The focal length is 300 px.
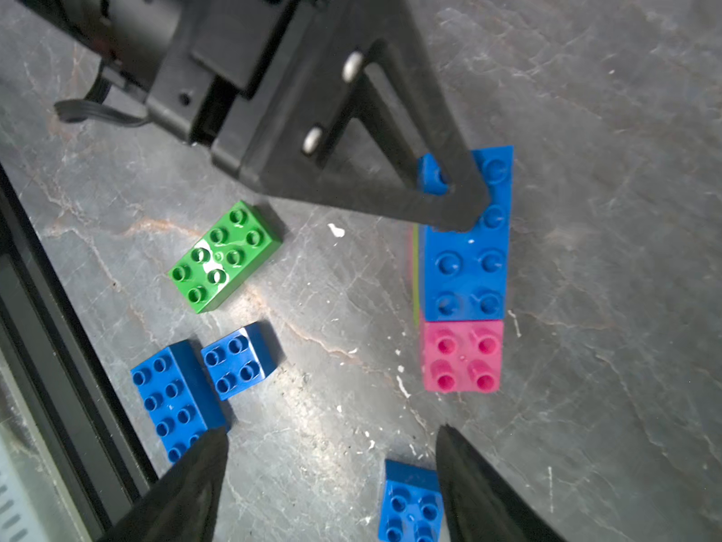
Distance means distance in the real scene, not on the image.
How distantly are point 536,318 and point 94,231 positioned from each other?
296mm

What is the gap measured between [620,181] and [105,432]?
1.174 feet

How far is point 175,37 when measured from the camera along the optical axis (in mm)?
71

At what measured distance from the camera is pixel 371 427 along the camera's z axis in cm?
18.9

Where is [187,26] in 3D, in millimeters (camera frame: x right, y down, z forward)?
(-43, -56, 71)

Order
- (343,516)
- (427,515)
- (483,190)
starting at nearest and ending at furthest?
(483,190) → (427,515) → (343,516)

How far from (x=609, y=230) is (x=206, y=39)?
0.211 m

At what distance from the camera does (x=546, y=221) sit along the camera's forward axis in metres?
0.185

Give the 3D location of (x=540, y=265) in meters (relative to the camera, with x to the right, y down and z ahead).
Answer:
(0.102, -0.003, 0.185)

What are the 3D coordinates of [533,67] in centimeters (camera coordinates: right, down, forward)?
(9.9, -11.1, 18.7)

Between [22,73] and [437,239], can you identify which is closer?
[437,239]

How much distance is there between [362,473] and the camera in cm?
18.8

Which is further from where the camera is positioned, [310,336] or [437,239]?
[310,336]

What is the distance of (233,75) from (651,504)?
272 millimetres

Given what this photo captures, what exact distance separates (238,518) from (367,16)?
0.255 m

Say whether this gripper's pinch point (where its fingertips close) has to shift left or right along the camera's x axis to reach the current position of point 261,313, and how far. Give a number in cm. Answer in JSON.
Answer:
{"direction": "left", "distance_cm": 5.7}

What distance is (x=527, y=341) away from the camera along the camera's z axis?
7.27 inches

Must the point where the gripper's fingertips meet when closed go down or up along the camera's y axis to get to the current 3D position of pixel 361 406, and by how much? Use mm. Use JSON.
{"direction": "down", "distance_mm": 28}

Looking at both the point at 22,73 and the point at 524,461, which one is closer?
the point at 524,461

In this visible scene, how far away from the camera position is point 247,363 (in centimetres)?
17.4

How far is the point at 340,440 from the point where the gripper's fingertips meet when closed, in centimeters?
10.6

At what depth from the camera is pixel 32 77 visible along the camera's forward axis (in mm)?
205

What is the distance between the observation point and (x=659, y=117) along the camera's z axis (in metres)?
0.183

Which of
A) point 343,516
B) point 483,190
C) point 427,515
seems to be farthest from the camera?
point 343,516

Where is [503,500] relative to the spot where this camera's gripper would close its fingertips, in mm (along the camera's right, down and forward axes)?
(39, -4, -26)

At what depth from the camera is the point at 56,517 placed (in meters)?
0.195

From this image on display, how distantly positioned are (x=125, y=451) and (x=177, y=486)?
191 millimetres
